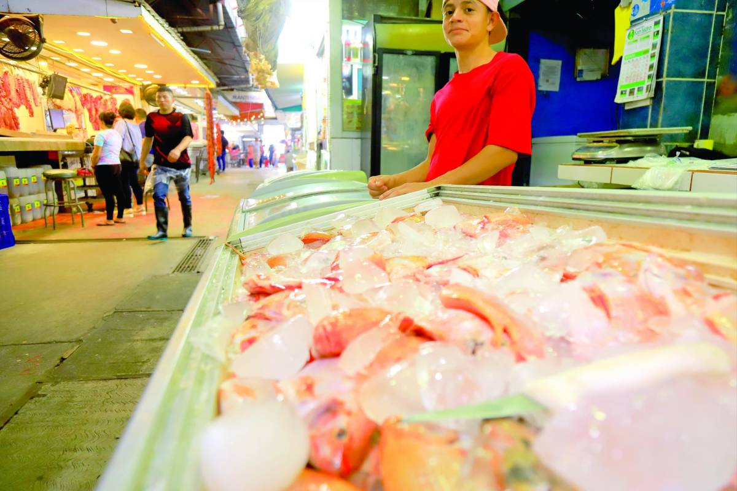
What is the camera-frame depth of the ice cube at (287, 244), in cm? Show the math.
Edges: (265, 248), (303, 242)
True size across the view ≈ 12.0 cm
Size in the image = √((303 - 265)² + (248 - 242)²) = 38 px
Focal length ≈ 420 px
Distance = focal length × true size / size in the image = 420 × 12.0 / 38 = 132.6 cm
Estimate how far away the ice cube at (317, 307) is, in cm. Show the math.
Edges: (308, 283), (315, 326)
True size across the view ≈ 8.0 cm
Size in the image = √((315 - 308)² + (326 - 283)²) = 44 px
Distance = focal length × true size / size in the image = 420 × 8.0 / 44 = 76.4 cm
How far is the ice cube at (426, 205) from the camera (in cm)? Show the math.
Edges: (414, 210), (441, 200)
True size across the view ≈ 11.9 cm
Size in the image = √((441 - 414)² + (210 - 200)²) = 29 px
Distance = focal length × true size / size in the image = 420 × 11.9 / 29 = 172.3 cm
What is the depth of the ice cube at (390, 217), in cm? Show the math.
Edges: (375, 224), (402, 209)
True size across the view ≈ 11.4 cm
Size in the image = √((402 - 375)² + (224 - 209)²) = 31 px
Distance = focal length × true size / size in the image = 420 × 11.4 / 31 = 154.5 cm
